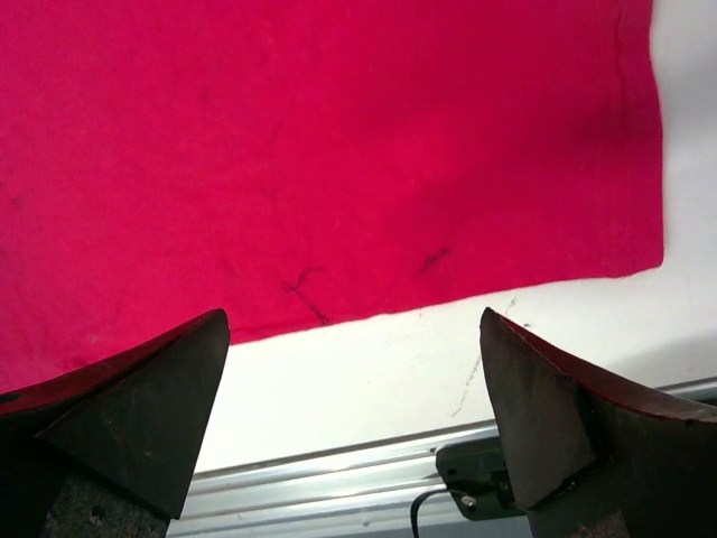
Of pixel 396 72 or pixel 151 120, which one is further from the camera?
pixel 151 120

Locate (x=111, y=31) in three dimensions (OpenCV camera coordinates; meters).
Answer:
(-0.132, -0.121, 0.224)

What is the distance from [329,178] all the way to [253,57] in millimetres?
70

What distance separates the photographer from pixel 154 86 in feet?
0.764

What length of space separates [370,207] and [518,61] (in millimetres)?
100

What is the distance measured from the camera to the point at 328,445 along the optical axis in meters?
0.334

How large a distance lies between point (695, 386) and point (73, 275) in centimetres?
40.4

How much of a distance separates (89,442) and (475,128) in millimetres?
195

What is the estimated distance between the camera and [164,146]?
24.7cm

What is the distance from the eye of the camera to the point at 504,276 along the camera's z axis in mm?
244

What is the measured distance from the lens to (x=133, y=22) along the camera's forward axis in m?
0.220

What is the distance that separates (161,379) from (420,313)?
0.182 m

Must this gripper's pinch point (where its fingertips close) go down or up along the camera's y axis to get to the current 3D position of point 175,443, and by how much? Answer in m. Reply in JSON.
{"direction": "down", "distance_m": 0.026}

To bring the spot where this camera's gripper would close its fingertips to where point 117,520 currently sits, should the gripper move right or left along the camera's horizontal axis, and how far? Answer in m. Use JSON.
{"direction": "left", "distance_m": 0.044}

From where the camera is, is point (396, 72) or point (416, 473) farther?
point (416, 473)

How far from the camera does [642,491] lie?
0.062 meters

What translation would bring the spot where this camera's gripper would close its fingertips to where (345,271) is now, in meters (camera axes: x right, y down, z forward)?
(-0.008, -0.015, 0.112)

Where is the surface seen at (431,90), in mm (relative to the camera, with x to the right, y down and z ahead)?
(30, -84, 208)

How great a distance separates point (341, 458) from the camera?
0.337m

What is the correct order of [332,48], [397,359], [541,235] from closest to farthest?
[332,48], [541,235], [397,359]

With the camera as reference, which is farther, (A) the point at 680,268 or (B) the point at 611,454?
(A) the point at 680,268

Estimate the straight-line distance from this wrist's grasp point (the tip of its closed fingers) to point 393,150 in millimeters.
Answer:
110

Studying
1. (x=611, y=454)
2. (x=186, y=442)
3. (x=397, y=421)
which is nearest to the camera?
(x=611, y=454)

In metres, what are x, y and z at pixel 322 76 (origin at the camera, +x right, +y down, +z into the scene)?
(-0.022, -0.093, 0.215)

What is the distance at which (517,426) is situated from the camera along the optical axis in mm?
112

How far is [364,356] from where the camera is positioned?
28.8 centimetres

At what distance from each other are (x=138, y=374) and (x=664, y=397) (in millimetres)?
102
